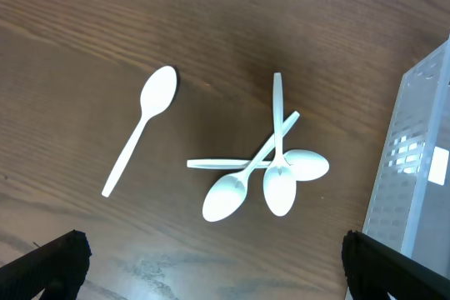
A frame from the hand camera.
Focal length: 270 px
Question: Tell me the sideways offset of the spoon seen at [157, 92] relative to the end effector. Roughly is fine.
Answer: left 65 millimeters

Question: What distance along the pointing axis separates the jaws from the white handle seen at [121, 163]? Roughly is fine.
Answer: 206 millimeters

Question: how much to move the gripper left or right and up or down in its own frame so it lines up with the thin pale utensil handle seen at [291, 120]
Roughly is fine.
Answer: right 96 millimeters / down 40 millimeters

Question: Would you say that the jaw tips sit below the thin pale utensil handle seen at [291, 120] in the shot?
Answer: yes

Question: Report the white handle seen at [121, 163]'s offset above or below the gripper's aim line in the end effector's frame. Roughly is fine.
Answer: down 81 millimeters

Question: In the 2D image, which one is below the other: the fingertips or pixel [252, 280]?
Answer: pixel [252, 280]

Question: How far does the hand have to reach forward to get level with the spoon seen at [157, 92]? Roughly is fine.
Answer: 249 millimeters

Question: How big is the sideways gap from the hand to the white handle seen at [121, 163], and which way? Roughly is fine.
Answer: left 107 millimeters

